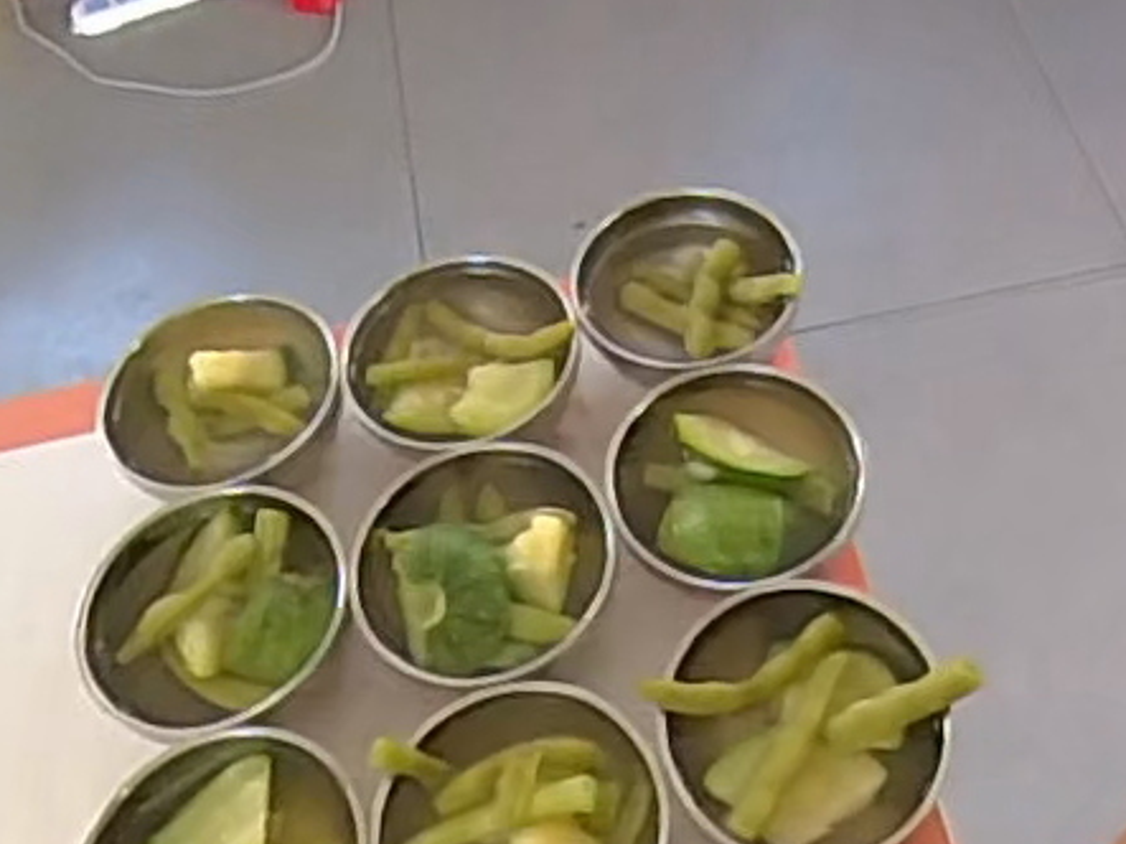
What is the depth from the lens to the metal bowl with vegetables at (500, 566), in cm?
62.3
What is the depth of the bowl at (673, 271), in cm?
71.4
